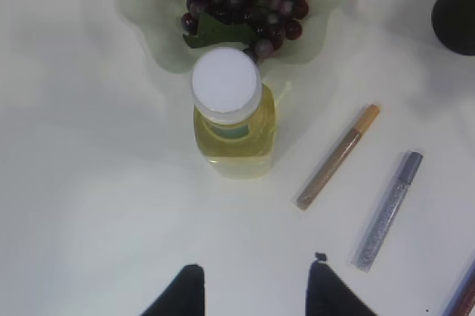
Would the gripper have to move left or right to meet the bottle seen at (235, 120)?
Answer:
My answer: left.
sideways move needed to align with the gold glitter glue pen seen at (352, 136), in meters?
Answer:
It's 0.103 m to the right.
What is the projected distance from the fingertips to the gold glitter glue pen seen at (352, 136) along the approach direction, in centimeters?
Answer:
The gold glitter glue pen seen at (352, 136): 30.6 cm.
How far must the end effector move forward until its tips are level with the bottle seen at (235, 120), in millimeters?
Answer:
About 134 mm along the axis.
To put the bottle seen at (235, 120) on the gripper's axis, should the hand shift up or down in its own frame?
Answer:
In the end effector's frame, pointing straight at the bottle seen at (235, 120) requires the gripper to move up.
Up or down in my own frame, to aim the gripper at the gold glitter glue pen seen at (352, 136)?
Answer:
To aim directly at the gold glitter glue pen seen at (352, 136), the end effector must shift, in its own frame, down.
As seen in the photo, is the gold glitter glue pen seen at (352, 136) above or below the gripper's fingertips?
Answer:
The gold glitter glue pen seen at (352, 136) appears above the gripper's fingertips in the photo.
